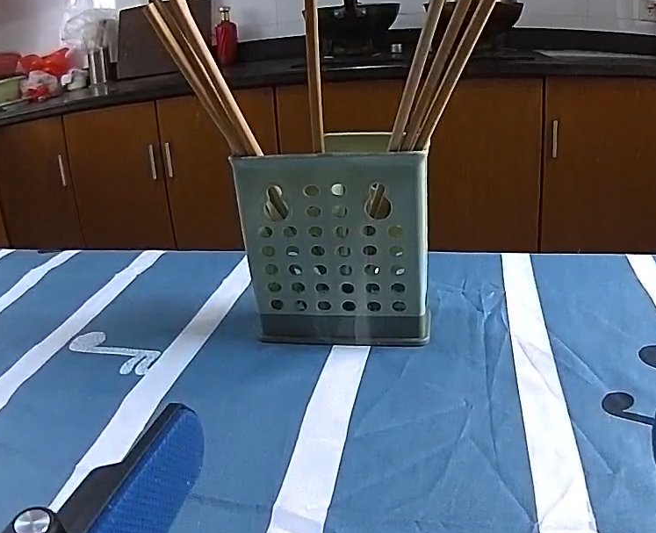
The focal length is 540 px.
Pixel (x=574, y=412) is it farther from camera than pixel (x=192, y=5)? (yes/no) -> No.
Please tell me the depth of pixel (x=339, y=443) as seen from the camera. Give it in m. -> Roughly 0.301 metres from the viewpoint.
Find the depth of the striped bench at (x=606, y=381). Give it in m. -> Its depth is about 0.319 metres.
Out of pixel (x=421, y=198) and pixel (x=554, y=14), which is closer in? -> It's pixel (x=421, y=198).
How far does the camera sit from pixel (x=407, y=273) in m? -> The depth is 0.370 metres.
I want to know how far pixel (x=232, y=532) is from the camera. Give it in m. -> Close to 0.246 metres.
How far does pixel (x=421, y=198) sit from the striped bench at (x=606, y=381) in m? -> About 0.174 metres apart.
